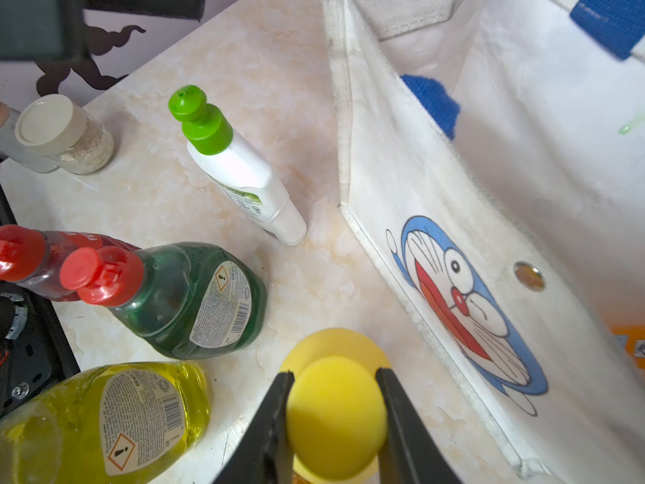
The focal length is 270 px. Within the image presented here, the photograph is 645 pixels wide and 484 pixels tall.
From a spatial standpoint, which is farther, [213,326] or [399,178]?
[213,326]

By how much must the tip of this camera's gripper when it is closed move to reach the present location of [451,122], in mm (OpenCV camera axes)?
(49, -94, 13)

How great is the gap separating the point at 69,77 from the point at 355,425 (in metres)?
0.691

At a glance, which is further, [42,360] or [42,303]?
[42,303]

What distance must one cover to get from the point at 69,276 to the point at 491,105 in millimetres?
317

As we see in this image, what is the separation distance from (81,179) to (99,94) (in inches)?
8.17

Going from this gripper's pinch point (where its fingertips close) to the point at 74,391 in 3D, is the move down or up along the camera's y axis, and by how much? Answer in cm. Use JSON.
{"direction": "down", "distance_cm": 4.7}

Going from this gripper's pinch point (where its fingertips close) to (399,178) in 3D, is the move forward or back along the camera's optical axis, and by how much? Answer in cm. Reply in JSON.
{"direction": "forward", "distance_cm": 7.7}

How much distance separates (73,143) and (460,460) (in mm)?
581

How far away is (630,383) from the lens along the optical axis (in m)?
0.082

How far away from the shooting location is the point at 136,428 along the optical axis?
0.222 metres

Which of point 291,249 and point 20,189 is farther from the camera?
point 20,189

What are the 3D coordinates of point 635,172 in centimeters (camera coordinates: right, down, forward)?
(19.5, -4.0, 15.7)

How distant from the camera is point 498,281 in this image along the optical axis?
0.381 feet

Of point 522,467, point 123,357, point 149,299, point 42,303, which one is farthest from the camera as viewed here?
point 42,303

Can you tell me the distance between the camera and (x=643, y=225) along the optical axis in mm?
165

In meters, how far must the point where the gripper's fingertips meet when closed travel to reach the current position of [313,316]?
0.229

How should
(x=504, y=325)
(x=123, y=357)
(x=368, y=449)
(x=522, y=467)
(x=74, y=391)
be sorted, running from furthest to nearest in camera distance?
1. (x=123, y=357)
2. (x=522, y=467)
3. (x=74, y=391)
4. (x=504, y=325)
5. (x=368, y=449)

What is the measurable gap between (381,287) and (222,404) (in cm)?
21.5

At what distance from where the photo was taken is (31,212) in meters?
0.420

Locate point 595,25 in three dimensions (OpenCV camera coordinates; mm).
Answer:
(156, -115, 143)

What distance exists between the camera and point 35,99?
48.1cm

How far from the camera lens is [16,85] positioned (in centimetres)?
45.7

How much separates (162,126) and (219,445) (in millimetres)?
426

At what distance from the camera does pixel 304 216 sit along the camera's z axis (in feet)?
1.189

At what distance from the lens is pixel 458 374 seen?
281 mm

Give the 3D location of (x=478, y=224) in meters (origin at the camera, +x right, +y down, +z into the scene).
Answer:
(0.064, -0.007, 0.108)
